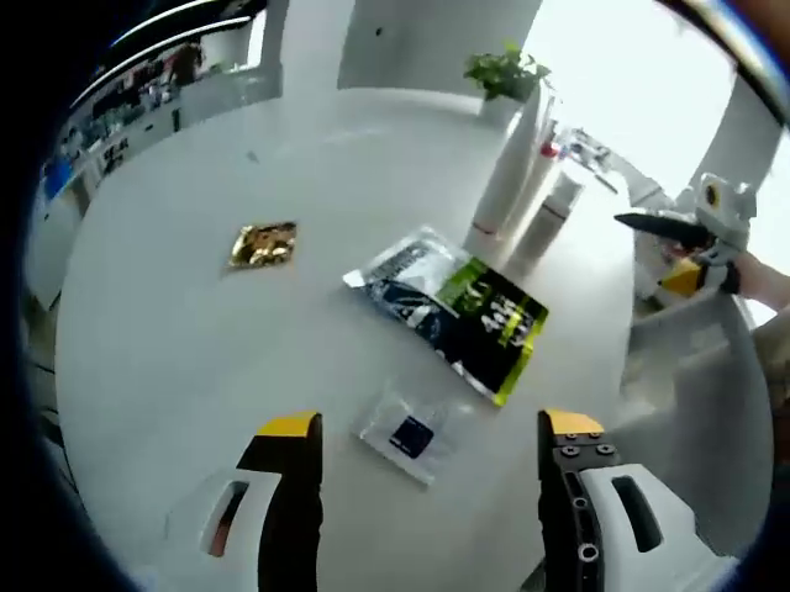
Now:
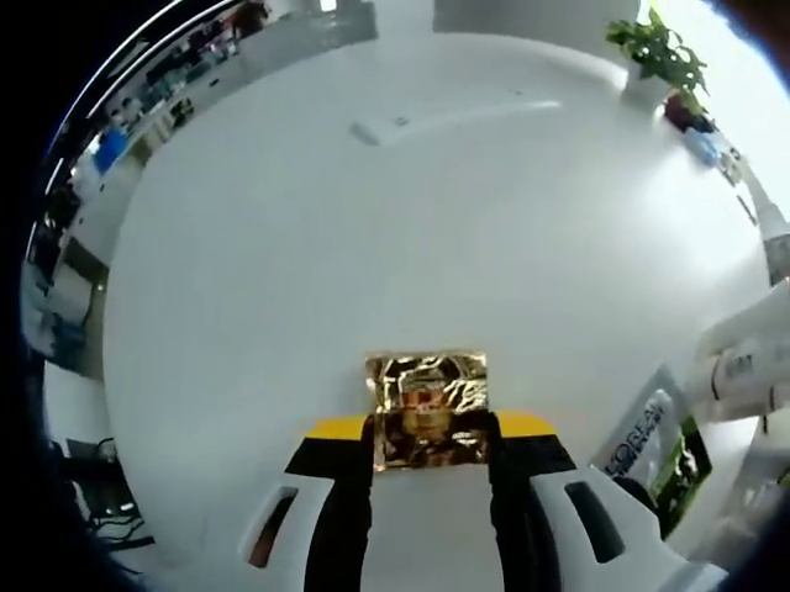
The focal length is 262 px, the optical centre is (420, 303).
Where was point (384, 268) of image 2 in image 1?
[247, 203]
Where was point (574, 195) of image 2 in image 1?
[366, 167]
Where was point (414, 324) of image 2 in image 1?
[256, 219]
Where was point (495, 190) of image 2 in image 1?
[313, 171]
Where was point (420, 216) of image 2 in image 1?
[269, 184]
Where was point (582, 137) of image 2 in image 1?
[394, 143]
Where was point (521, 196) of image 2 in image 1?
[328, 171]
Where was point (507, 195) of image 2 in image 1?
[319, 172]
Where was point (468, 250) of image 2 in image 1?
[289, 193]
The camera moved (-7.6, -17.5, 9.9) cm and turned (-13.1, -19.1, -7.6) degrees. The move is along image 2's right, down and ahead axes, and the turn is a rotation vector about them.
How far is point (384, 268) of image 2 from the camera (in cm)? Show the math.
Match in image 1: (247, 203)
Lens distortion: too large to triangulate
Depth: about 15.9 cm
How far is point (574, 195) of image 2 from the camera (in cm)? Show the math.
Match in image 1: (366, 167)
Lens distortion: too large to triangulate
Depth: about 18.5 cm
